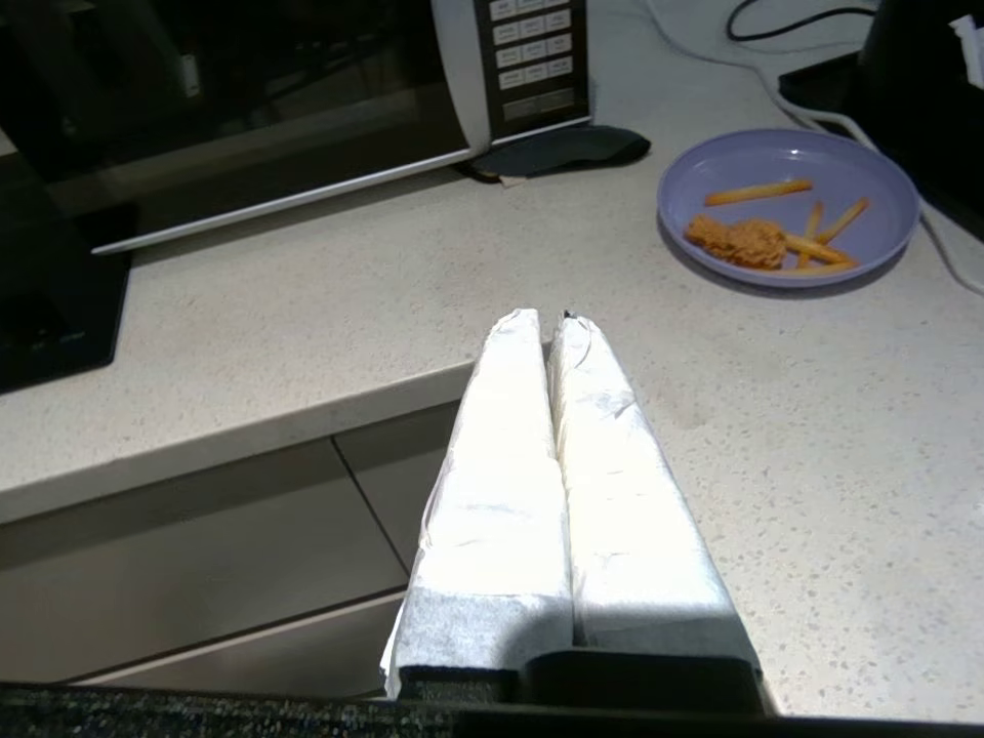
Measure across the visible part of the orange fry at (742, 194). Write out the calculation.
Real size: about 9.2 cm
Opposite edges: (704, 201), (811, 183)
Size in the image = sqrt((811 - 704)^2 + (201 - 183)^2) = 109 px
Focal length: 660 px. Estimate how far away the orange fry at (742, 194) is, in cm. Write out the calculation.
Distance from the camera = focal length * real size / size in the image = 660 * 9.2 / 109 = 55.7 cm
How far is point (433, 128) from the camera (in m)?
0.590
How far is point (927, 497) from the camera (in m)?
0.375
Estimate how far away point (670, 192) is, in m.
0.555
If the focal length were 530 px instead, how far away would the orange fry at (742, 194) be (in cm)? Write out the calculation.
Distance from the camera = focal length * real size / size in the image = 530 * 9.2 / 109 = 44.7 cm
